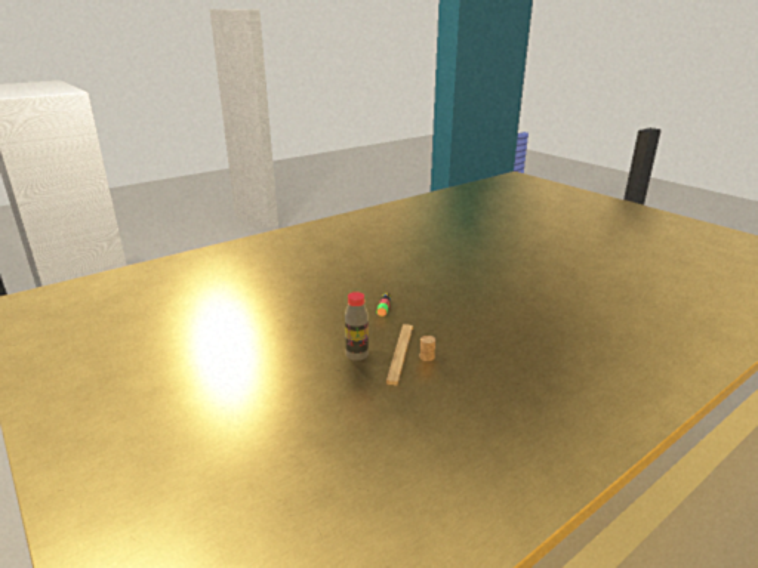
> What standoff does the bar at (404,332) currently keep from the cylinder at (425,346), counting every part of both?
about 0.03 m
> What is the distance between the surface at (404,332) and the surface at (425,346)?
about 0.10 m
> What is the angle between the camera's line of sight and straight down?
about 63°
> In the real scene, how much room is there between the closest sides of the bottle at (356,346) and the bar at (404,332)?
about 0.05 m
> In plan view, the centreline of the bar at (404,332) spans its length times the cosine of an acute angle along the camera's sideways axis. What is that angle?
about 79°
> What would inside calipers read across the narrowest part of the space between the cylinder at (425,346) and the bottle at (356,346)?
about 0.10 m
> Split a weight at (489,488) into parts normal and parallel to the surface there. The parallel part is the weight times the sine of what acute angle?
about 0°
